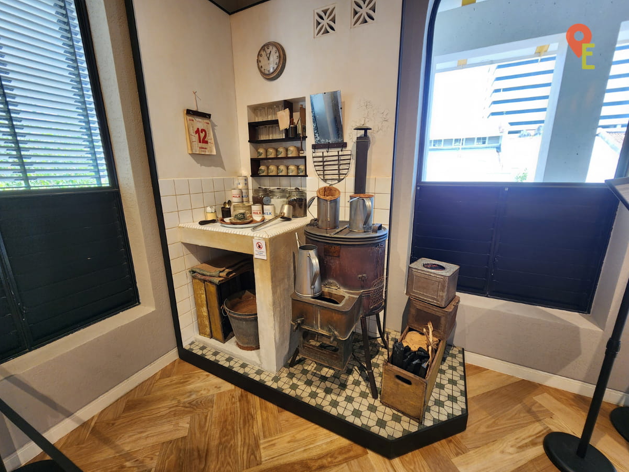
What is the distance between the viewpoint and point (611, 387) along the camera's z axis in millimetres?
1610

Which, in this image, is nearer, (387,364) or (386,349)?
(387,364)

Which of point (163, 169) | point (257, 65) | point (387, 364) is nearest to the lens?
point (387, 364)

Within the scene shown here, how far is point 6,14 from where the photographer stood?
124cm

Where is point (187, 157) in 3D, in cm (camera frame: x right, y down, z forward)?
(-97, -60, 193)

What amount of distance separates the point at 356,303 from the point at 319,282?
253 mm

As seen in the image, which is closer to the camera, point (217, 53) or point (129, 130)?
point (129, 130)

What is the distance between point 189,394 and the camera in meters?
1.76

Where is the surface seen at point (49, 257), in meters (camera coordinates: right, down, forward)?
(-1.51, 0.12, 1.44)

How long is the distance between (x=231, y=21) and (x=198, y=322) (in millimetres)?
2562

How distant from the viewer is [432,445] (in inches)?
56.1

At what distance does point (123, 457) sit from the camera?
4.51 feet

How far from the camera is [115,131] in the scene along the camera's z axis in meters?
1.62

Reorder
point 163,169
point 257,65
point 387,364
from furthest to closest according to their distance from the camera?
point 257,65 → point 163,169 → point 387,364

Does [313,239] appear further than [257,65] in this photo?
No

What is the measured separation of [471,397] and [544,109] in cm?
200

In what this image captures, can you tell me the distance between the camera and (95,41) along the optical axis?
60.3 inches

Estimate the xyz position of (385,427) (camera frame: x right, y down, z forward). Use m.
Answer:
(0.39, 1.05, 1.40)

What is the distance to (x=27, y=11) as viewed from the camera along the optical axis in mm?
1306

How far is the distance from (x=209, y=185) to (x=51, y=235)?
1010mm

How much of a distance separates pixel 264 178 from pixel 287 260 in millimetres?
1036

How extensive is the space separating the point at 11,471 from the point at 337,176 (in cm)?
243

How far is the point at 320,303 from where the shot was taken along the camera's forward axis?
4.69 feet
